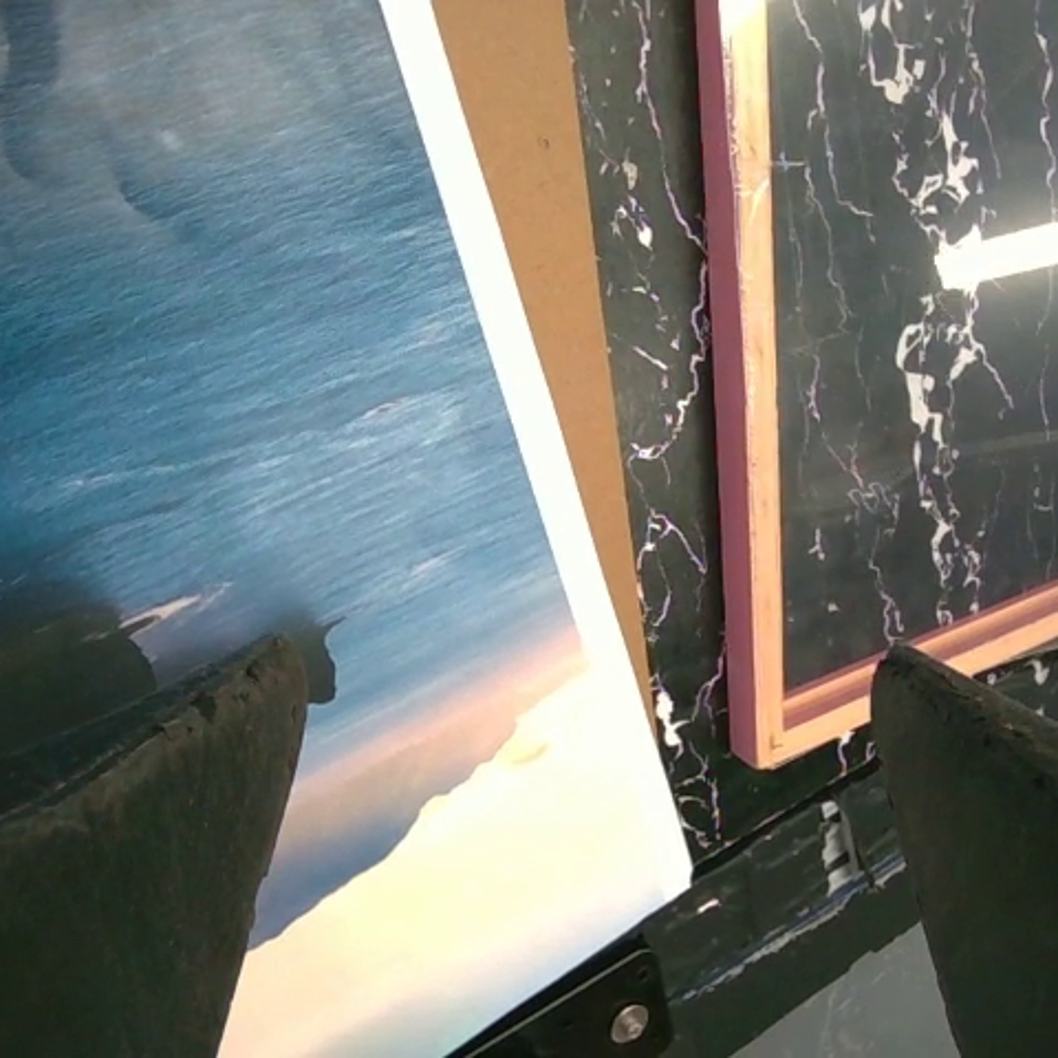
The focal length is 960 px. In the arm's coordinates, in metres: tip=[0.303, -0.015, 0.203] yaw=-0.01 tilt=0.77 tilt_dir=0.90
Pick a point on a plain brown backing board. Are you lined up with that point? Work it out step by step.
Plain brown backing board: pixel (523, 155)
Going straight down, the gripper lands at: (293, 451)
Offset right in the picture ~ 0.082 m
Offset up in the picture ~ 0.090 m
Picture right, in the arm's axes = (cos(yaw), sin(yaw)) = (cos(-0.01), sin(-0.01)) = (1.000, -0.010)
Picture up, in the arm's axes = (-sin(yaw), cos(yaw)) = (0.010, 1.000)
Move = offset right * picture right + offset up * picture up = 0.082 * (1.000, -0.010) + 0.090 * (0.010, 1.000) = (0.083, 0.089) m
New position = tip + move = (0.303, -0.015) + (0.083, 0.089) = (0.386, 0.074) m
Length of the move = sqrt(0.083**2 + 0.089**2) = 0.122 m
Lined up (within 0.02 m)? 0.122 >= 0.02, so no
